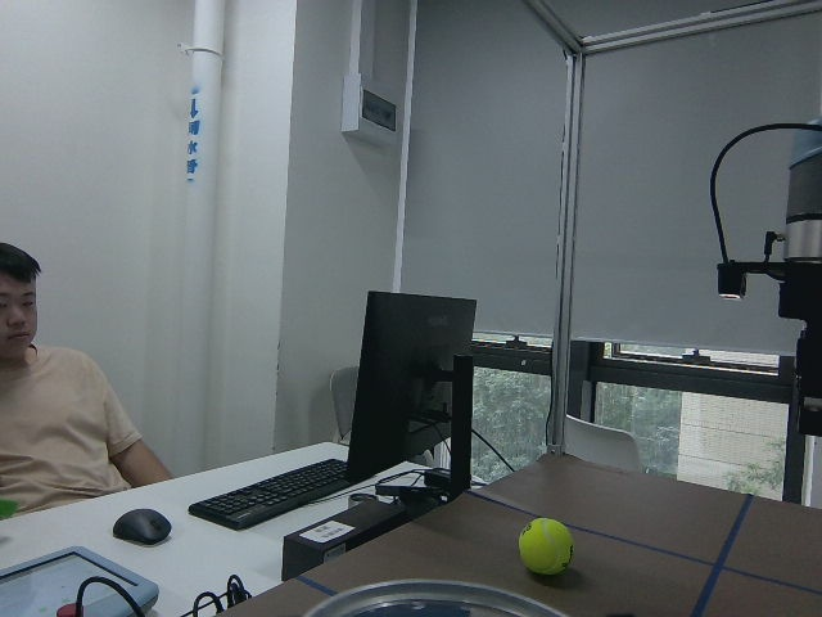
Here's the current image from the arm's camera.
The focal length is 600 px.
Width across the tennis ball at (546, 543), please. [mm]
About 67 mm across.

